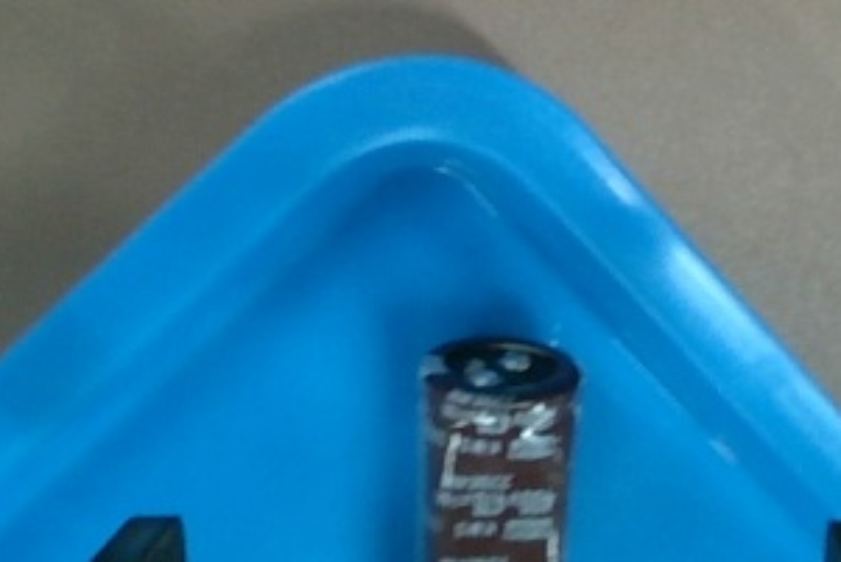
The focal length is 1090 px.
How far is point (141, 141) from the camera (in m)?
0.196
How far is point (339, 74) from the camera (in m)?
0.168
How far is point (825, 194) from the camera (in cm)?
21.8
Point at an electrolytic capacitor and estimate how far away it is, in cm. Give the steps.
Pixel: (498, 398)
Opposite edges: (428, 517), (562, 520)
Apparent size = √((562 - 428)² + (520 - 517)²) = 134 px
Physical size ≈ 2.4 cm
Depth = focal length · physical size / apparent size = 1090 · 2.4 / 134 = 19.5 cm
